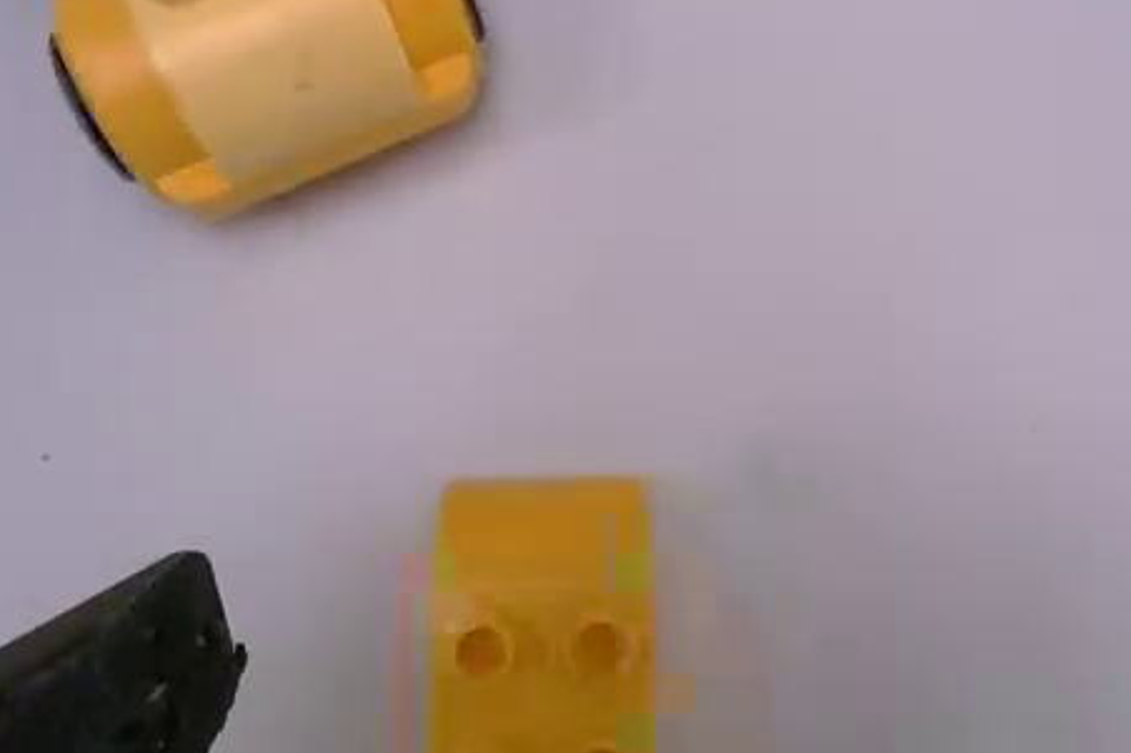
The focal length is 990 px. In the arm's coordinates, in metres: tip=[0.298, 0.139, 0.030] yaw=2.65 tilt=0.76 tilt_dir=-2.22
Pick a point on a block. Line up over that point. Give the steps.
Block: at (539, 649)
Going straight down, the gripper lands at: (660, 584)
Offset right in the image ≈ -0.016 m
Offset up in the image ≈ -0.008 m
Image right, in the arm's axes = (cos(yaw), sin(yaw)) = (cos(2.65), sin(2.65)) = (-0.882, 0.472)
Image up, in the arm's axes = (-sin(yaw), cos(yaw)) = (-0.472, -0.882)
Move = offset right · image right + offset up · image up = -0.016 · (-0.882, 0.472) + (-0.008) · (-0.472, -0.882) = (0.018, 0.000) m
New position = tip + move = (0.298, 0.139) + (0.018, 0.000) = (0.316, 0.139) m
Distance to move = √(0.018² + 0.000²) = 0.018 m
Lined up before moving (within 0.02 m)? 0.018 < 0.02, so yes
